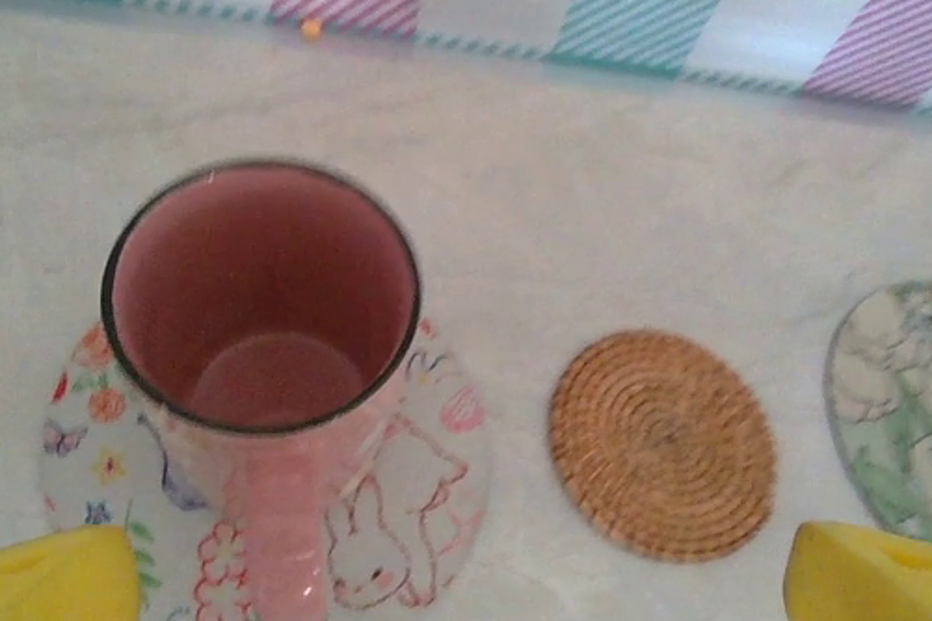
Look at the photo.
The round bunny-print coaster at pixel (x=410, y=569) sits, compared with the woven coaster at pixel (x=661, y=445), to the left in the photo.
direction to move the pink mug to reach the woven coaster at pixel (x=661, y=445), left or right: right
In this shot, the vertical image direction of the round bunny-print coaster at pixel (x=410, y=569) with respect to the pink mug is down.
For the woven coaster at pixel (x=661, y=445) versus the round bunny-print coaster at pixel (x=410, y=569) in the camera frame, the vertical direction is up.
